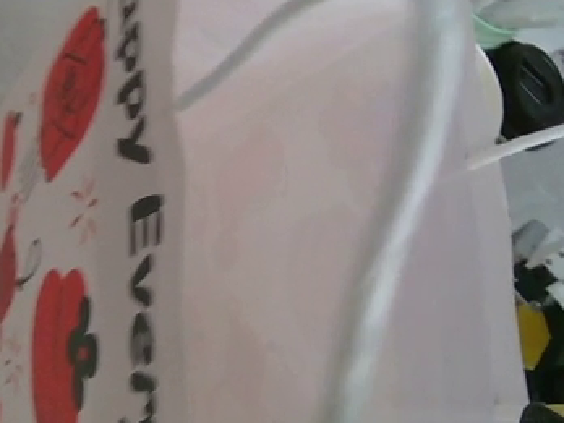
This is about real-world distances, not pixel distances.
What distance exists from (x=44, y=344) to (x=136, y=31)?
4.13 inches

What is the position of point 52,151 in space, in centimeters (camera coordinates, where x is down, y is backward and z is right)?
(-2.1, -21.2, -7.9)

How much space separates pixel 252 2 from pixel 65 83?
7.6 cm

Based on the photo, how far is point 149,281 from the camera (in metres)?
0.146

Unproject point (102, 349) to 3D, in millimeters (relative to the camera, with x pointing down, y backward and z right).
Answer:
(36, -163, -47)

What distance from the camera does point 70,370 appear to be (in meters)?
0.180

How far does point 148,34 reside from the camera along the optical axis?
15.9 cm

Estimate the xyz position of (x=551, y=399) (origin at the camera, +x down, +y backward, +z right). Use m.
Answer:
(0.104, -0.375, 0.148)

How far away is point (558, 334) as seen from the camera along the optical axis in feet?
1.265

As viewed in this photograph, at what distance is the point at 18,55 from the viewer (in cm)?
39.2

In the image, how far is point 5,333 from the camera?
0.790 feet

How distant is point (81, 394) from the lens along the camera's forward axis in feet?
0.561

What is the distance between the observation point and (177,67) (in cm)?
14.8

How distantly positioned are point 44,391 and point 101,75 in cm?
10.1

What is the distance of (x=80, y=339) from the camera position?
0.175 metres
